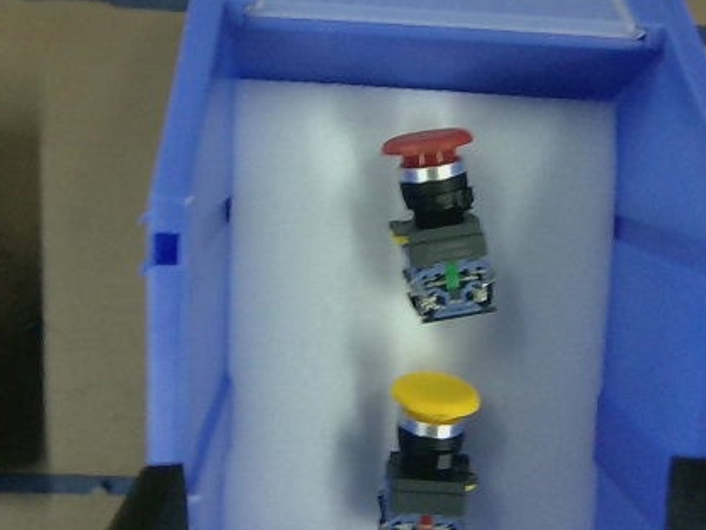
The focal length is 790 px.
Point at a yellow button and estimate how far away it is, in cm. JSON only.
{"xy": [435, 398], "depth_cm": 34.1}
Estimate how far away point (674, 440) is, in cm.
30.1
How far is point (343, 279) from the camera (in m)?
0.356
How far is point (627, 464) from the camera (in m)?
0.339
